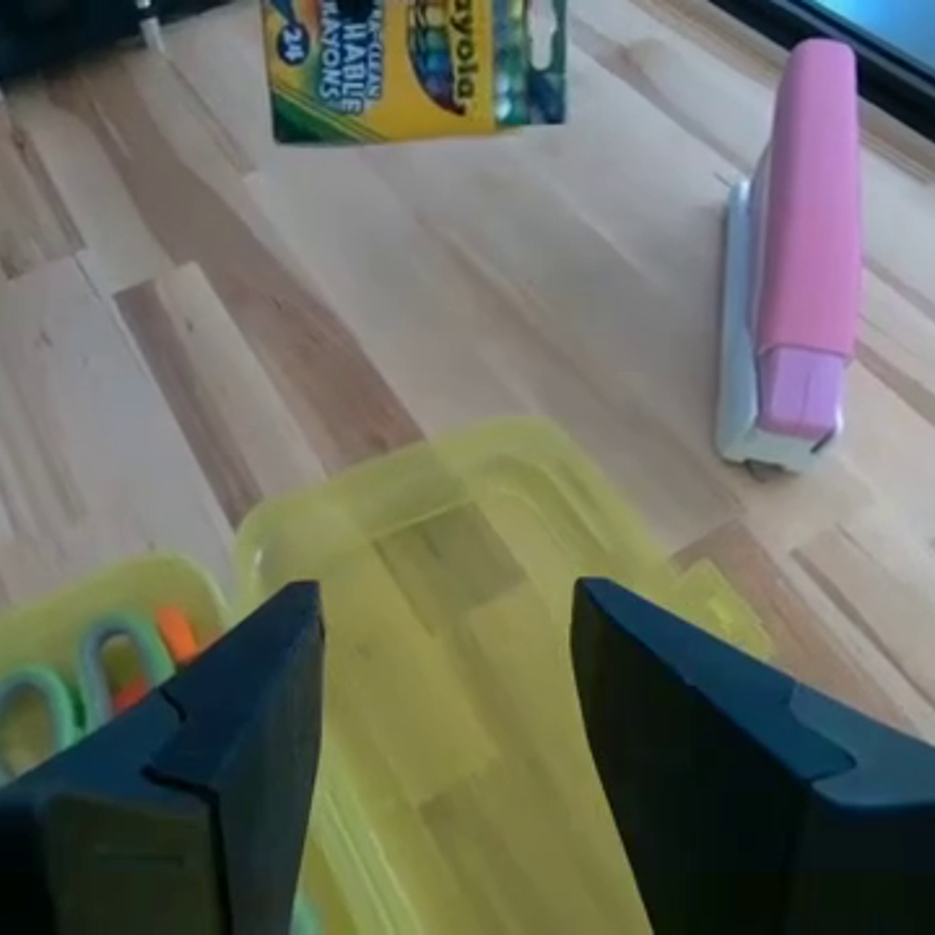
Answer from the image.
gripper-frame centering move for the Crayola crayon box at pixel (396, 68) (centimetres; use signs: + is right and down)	[-0.5, -8.7]
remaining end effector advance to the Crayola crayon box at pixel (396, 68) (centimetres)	25.9
